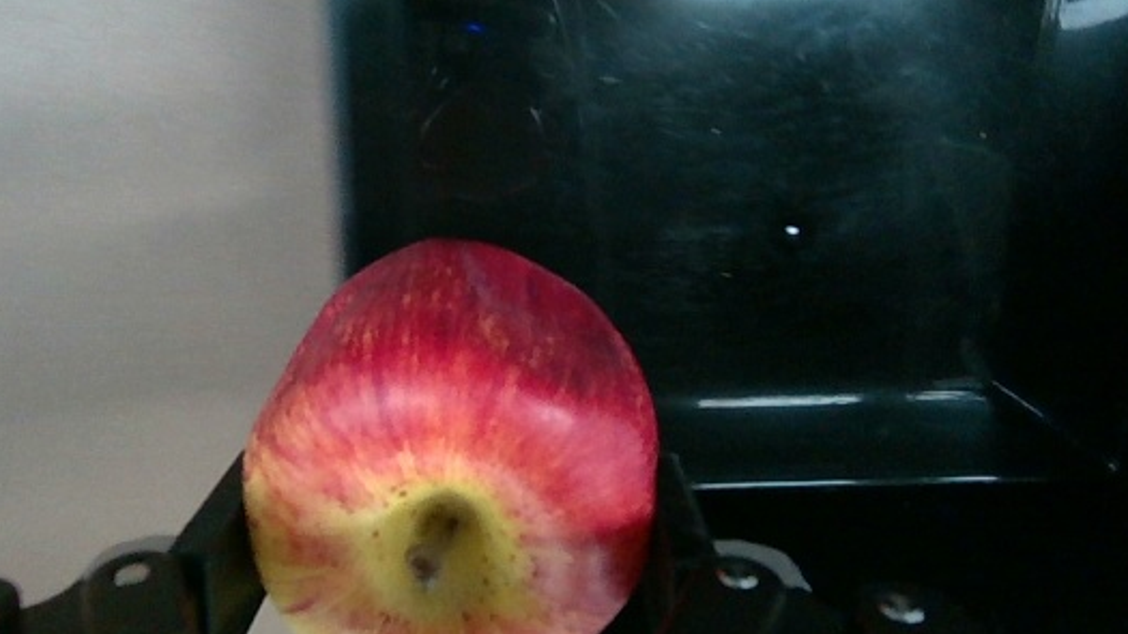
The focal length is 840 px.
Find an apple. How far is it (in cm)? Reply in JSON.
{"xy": [452, 443], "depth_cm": 12.0}
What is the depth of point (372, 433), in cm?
12.0
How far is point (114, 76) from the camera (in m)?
0.311
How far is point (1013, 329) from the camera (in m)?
0.342
